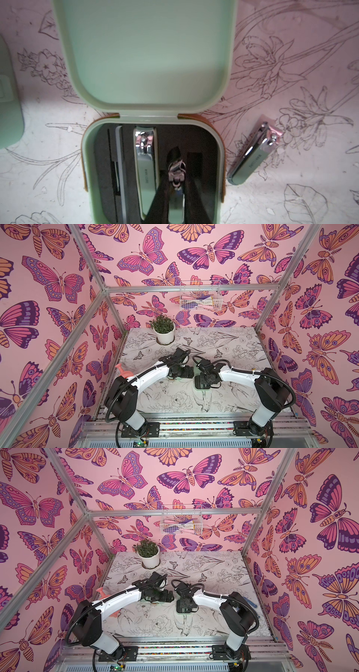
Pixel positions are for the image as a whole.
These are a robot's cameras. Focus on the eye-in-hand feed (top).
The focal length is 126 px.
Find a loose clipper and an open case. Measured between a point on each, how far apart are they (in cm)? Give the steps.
Loose clipper: pixel (253, 161), depth ≈ 9.9 cm
Open case: pixel (151, 58), depth ≈ 9.8 cm
Gap in the image plane ≈ 10.9 cm
Depth gap = 9.9 - 9.8 = 0.1 cm
Straight-line distance = sqrt(gap in the image plane^2 + depth gap^2) = sqrt(10.9^2 + 0.1^2) = 10.9 cm
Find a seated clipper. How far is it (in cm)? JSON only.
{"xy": [146, 167], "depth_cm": 10.0}
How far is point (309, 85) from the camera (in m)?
0.09
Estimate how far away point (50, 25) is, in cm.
10.2
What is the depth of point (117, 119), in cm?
9.6
